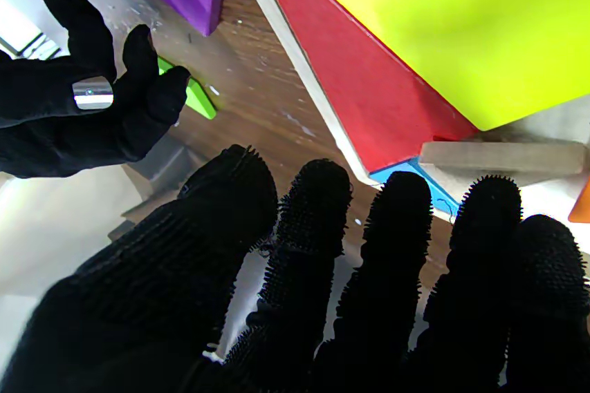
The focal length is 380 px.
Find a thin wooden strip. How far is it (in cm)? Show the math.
Pixel: (503, 157)
Edge pixels: (420, 158), (586, 158)
Size in the image = 586 − 420 = 166 px
True size ≈ 5.3 cm
Depth = focal length × true size ÷ size in the image = 380 × 5.3 ÷ 166 = 12.1 cm
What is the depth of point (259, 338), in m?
0.108
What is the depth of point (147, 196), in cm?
74.0
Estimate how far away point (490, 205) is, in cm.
10.0
